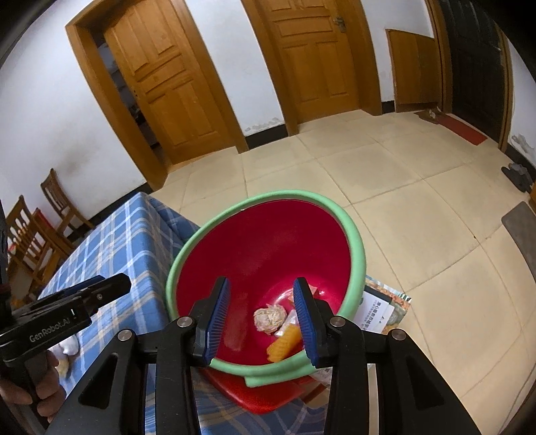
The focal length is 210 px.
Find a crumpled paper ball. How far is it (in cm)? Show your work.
Position in the image: (270, 318)
Edge pixels: (254, 326), (286, 311)
Size in pixels = √((286 - 254)² + (326 - 311)²) = 35 px
Actual size ≈ 7.0 cm
Distance from the camera = focal length · actual size / size in pixels = 210 · 7.0 / 35 = 42.0 cm
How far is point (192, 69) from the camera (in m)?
1.23
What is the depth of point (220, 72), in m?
1.15
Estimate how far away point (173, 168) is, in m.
1.97
